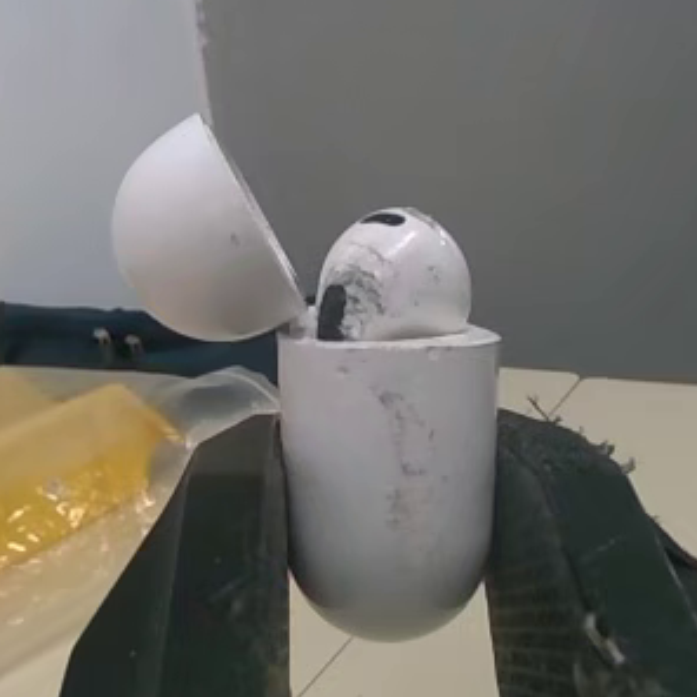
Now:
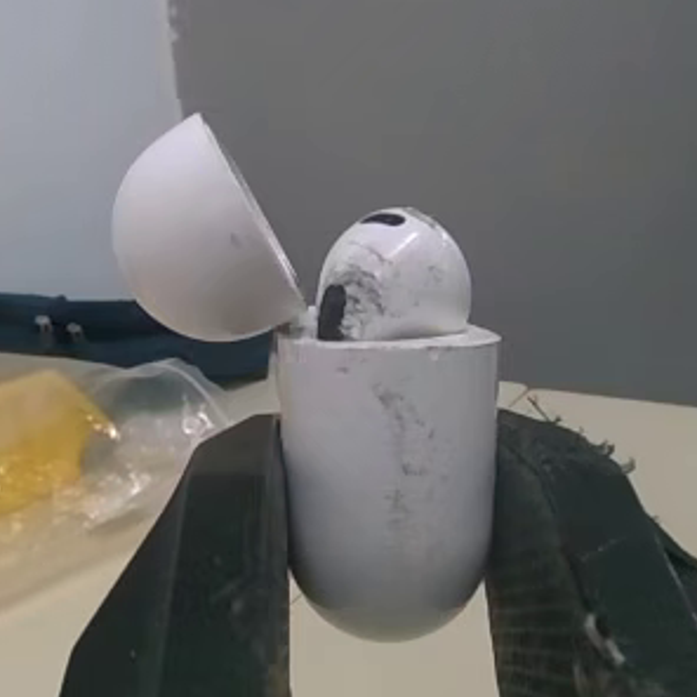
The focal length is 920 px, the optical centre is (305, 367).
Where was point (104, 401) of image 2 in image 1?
[171, 412]
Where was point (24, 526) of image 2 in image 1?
[112, 542]
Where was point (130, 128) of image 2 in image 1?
hidden
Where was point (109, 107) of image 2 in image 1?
[141, 118]
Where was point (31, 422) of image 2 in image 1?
[104, 436]
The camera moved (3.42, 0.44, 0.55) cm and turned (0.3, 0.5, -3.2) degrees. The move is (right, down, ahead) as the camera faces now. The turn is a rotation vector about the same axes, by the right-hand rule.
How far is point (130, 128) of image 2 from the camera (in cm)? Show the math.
Same point in image 1: hidden, so can't triangulate
Depth ~ 85.6 cm
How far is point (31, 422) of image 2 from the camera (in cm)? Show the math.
Same point in image 1: (104, 436)
Lens distortion: small
Corrected for the turn = (104, 436) rotated by (-0.3, -0.5, 3.2) degrees = (92, 429)
Disparity in x = 92 - 31 = 61 px
Pixels from centre = 92 - 305 = -213 px
Depth = (focal length * move right - pixels from centre * move ahead) / disparity = (920 * 3.42 - (-213) * 0.55) / 61 = (3146.4 - (-117.15)) / 61 = 3263.55 / 61 = 53.5 cm
